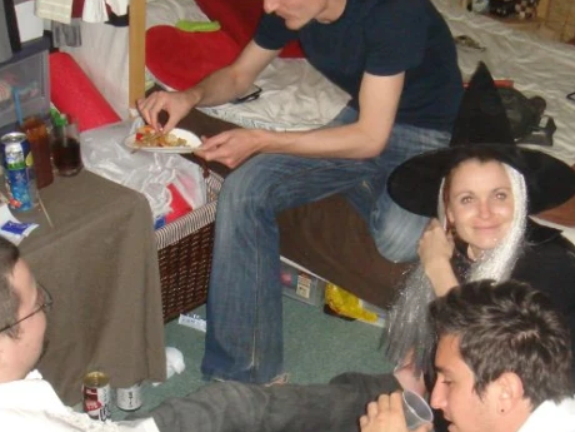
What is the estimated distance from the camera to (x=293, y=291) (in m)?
3.05

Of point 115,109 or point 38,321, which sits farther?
point 115,109

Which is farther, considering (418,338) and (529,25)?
(529,25)

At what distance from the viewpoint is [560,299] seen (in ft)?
6.40

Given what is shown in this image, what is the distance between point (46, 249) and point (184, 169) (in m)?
0.64

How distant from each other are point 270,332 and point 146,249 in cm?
43

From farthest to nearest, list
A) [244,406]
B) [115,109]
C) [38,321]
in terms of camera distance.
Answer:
1. [115,109]
2. [244,406]
3. [38,321]

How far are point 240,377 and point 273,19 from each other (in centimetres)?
111

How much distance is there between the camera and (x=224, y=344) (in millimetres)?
2584

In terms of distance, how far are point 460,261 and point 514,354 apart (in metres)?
0.70

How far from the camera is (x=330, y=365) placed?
9.13 ft

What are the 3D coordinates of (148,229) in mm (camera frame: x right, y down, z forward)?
(-379, 38, 2443)

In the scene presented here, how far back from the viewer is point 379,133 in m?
2.53

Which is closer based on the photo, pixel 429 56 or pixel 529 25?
pixel 429 56

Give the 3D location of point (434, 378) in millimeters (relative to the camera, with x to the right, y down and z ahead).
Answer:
(346, 383, 2067)

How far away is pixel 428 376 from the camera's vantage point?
2.14 metres

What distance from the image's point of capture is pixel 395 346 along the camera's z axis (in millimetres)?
2438

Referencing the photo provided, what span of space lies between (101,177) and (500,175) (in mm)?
1135

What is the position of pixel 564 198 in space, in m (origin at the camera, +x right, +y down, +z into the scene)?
(0.69, -0.04, 2.17)

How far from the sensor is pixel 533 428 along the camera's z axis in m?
1.37

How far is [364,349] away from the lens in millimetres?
2851

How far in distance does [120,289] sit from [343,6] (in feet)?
3.35

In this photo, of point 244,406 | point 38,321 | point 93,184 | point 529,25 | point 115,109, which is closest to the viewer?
point 38,321
